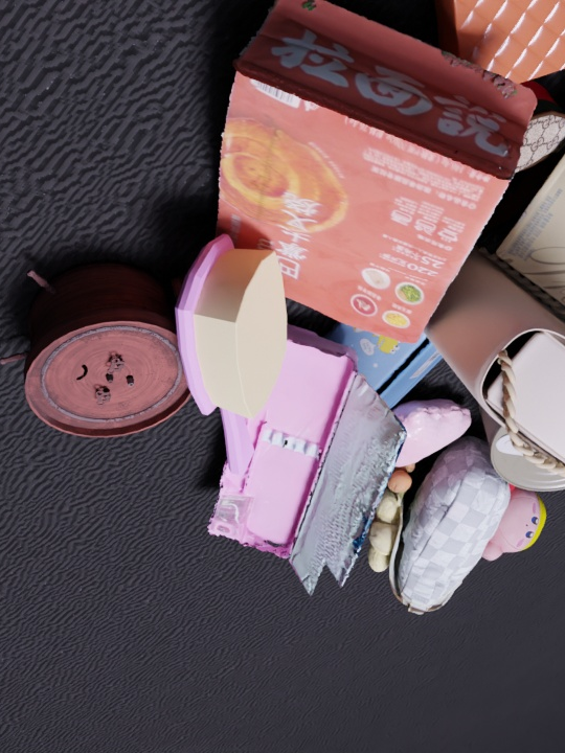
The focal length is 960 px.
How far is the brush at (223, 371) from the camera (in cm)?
70.2
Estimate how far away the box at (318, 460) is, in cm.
81.1
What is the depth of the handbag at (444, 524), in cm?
97.1
